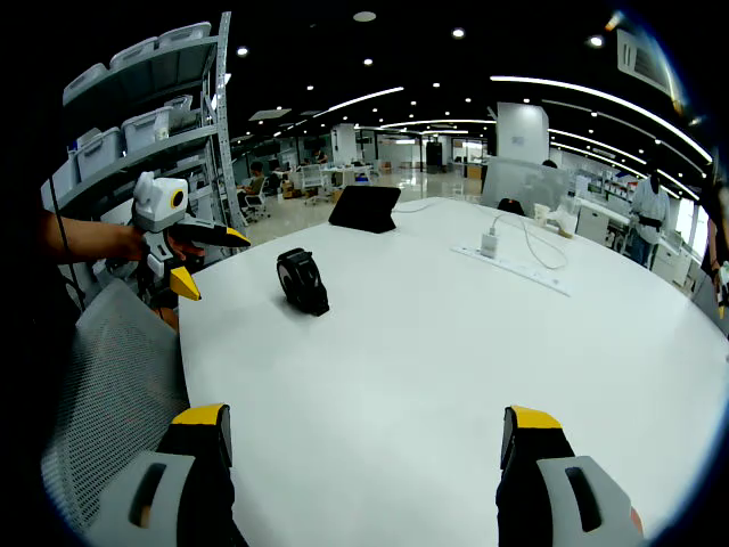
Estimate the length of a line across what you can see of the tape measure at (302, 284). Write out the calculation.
Actual size ≈ 10.0 cm
Endpoints: (290, 251), (312, 313)
Size in the image = sqrt((312 - 290)^2 + (313 - 251)^2) = 66 px
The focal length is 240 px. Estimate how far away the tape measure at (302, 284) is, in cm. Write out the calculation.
Distance = focal length * actual size / size in the image = 240 * 10.0 / 66 = 36.4 cm
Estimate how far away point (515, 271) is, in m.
0.435
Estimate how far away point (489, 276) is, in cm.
42.6
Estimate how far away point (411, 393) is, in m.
0.231
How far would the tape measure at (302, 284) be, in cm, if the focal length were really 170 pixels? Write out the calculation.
Distance = focal length * actual size / size in the image = 170 * 10.0 / 66 = 25.8 cm
